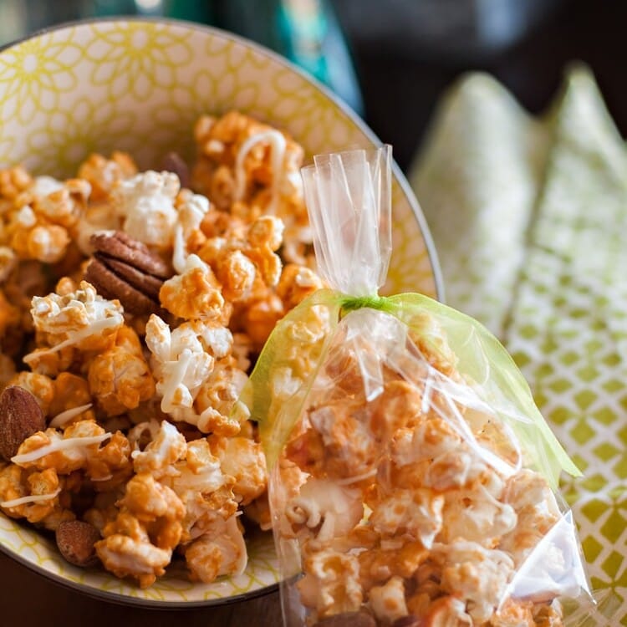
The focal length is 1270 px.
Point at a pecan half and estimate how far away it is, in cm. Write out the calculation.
Pixel: (127, 272)
Opposite edges: (91, 237), (161, 309)
Size in the image = √((161 − 91)² + (309 − 237)²) = 100 px
Real size ≈ 3.7 cm
Depth = focal length × real size / size in the image = 1270 × 3.7 / 100 = 47.0 cm
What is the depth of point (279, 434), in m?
0.445
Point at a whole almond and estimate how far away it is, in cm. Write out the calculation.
Pixel: (78, 542)
Opposite edges: (66, 520), (90, 565)
Size in the image = √((90 − 66)² + (565 − 520)²) = 51 px
Real size ≈ 1.7 cm
Depth = focal length × real size / size in the image = 1270 × 1.7 / 51 = 42.3 cm
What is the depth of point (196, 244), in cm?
47.5
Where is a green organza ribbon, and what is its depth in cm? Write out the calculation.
Pixel: (463, 339)
Opposite edges: (262, 352), (531, 395)
Size in the image = √((531 − 262)² + (395 − 352)²) = 272 px
Real size ≈ 9.8 cm
Depth = focal length × real size / size in the image = 1270 × 9.8 / 272 = 45.8 cm
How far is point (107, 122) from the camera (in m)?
0.535
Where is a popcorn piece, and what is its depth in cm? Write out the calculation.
Pixel: (142, 531)
Opposite edges: (125, 576), (159, 483)
Size in the image = √((159 − 125)² + (576 − 483)²) = 99 px
Real size ≈ 3.3 cm
Depth = focal length × real size / size in the image = 1270 × 3.3 / 99 = 42.3 cm
